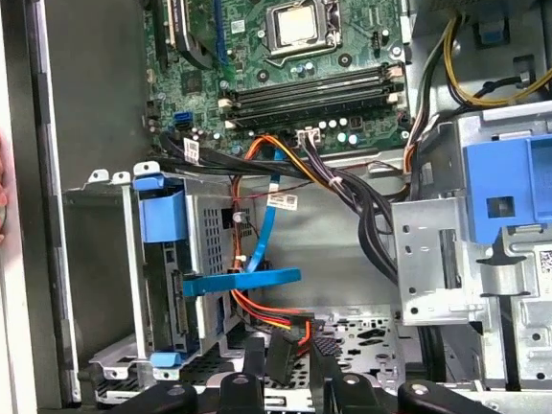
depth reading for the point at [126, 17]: 36 cm.
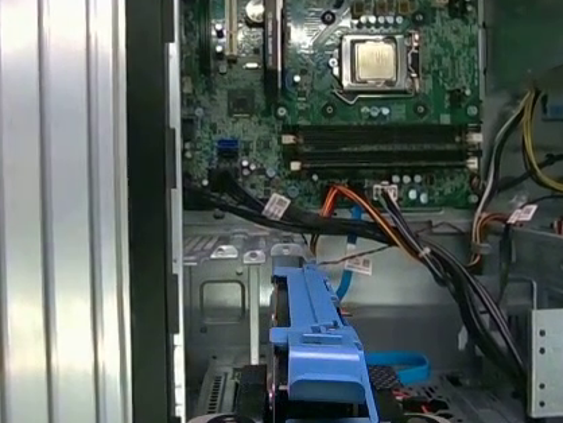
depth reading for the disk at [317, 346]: 13 cm.
